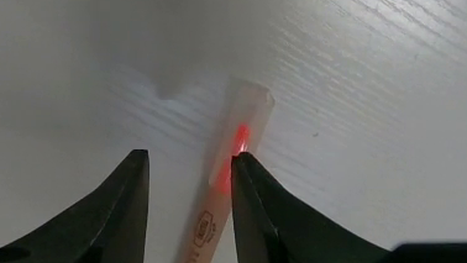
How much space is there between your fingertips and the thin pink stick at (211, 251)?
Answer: Distance is 6.9 centimeters.
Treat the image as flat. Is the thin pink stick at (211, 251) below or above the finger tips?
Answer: In the image, the thin pink stick at (211, 251) is below the finger tips.
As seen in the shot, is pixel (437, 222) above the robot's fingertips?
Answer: No.
